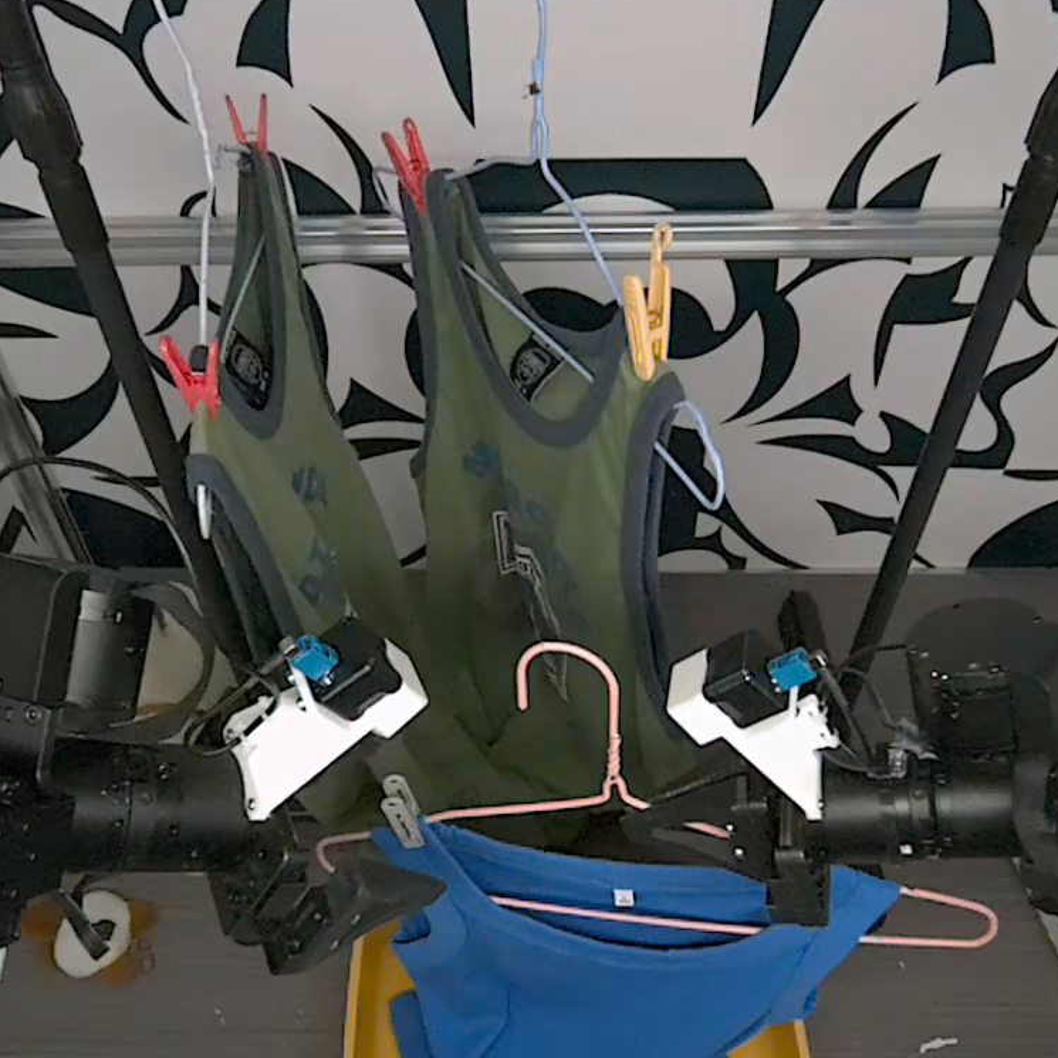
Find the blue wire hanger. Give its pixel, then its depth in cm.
(690, 445), 116.2 cm
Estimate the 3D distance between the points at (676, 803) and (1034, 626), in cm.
19.2
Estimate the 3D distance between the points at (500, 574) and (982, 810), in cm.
55.5
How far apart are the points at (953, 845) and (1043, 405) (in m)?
0.79
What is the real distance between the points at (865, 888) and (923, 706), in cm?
14.6
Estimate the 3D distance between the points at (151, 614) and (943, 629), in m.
0.33
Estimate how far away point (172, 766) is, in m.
0.46
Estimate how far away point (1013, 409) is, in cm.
111.7
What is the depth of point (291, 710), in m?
0.45
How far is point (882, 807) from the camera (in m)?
0.49
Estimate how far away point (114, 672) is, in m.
0.42
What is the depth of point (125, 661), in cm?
42.7
